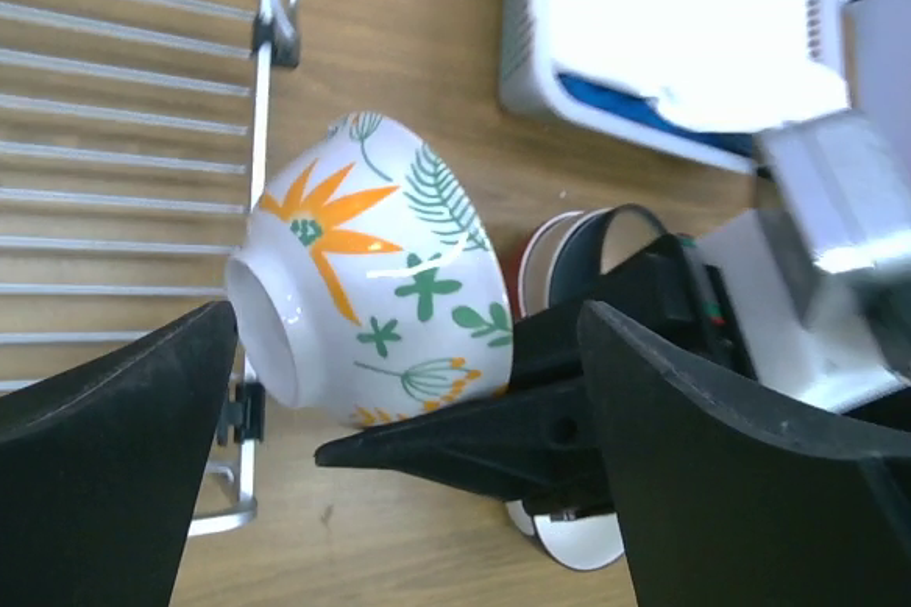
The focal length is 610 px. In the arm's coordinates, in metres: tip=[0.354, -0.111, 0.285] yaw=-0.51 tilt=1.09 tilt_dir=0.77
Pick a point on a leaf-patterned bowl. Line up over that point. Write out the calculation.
Leaf-patterned bowl: pixel (367, 291)
Where the gripper would land: (356, 318)
Gap right in the image ~ 0.002 m
Gap up in the image ~ 0.007 m
Image right, in the arm's axes = (cos(yaw), sin(yaw)) = (cos(-0.51), sin(-0.51)) = (0.873, -0.488)
Image up, in the arm's axes = (-sin(yaw), cos(yaw)) = (0.488, 0.873)
Move = gap right * image right + gap up * image up = 0.002 * (0.873, -0.488) + 0.007 * (0.488, 0.873) = (0.005, 0.005) m
Goal = tip + move = (0.354, -0.111) + (0.005, 0.005) = (0.359, -0.106) m
Length of the move = sqrt(0.005**2 + 0.005**2) = 0.007 m
Lined up before moving (within 0.02 m)? 0.007 < 0.02, so yes
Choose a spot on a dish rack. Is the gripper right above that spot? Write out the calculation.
Dish rack: pixel (113, 7)
Where the gripper would land: (356, 318)
Gap right in the image ~ -0.072 m
Gap up in the image ~ 0.191 m
Image right, in the arm's axes = (cos(yaw), sin(yaw)) = (cos(-0.51), sin(-0.51)) = (0.873, -0.488)
Image up, in the arm's axes = (-sin(yaw), cos(yaw)) = (0.488, 0.873)
Move = gap right * image right + gap up * image up = -0.072 * (0.873, -0.488) + 0.191 * (0.488, 0.873) = (0.030, 0.202) m
Goal = tip + move = (0.354, -0.111) + (0.030, 0.202) = (0.384, 0.091) m
Length of the move = sqrt(0.030**2 + 0.202**2) = 0.204 m
Lined up (within 0.02 m)? 0.204 >= 0.02, so no
